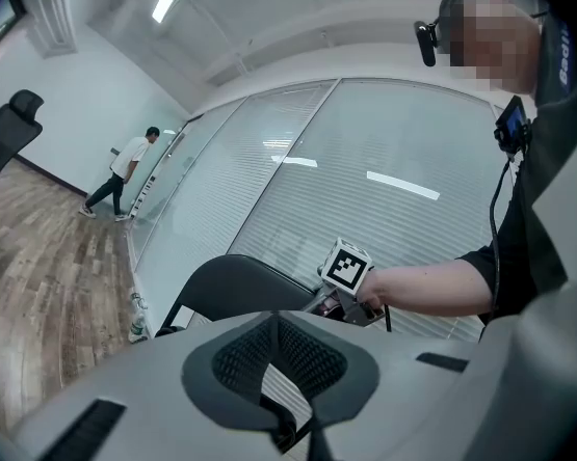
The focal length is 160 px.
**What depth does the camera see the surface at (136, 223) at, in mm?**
roughly 1711 millimetres

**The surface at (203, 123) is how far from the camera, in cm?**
roughly 203.4 centimetres

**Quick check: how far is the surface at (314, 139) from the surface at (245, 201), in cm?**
roughly 54.1 centimetres

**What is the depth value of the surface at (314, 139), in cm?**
roughly 85.0 centimetres

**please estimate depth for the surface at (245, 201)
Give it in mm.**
roughly 859 millimetres

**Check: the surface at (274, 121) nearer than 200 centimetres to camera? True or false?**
true

